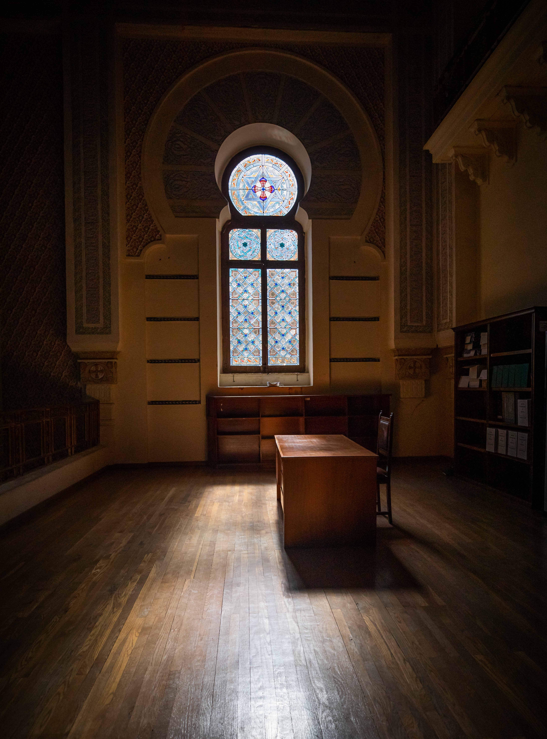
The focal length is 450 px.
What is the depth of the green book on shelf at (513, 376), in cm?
422.7
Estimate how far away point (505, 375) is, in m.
4.32
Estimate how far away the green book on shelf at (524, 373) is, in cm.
405.5
